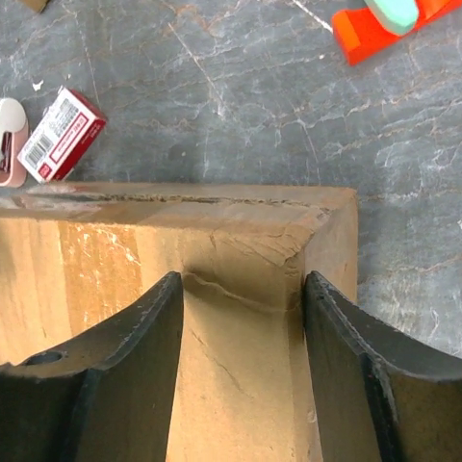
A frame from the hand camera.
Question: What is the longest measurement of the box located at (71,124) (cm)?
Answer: 7 centimeters

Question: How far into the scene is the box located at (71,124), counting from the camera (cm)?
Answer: 31 centimeters

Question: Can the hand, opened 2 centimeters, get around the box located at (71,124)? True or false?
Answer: false

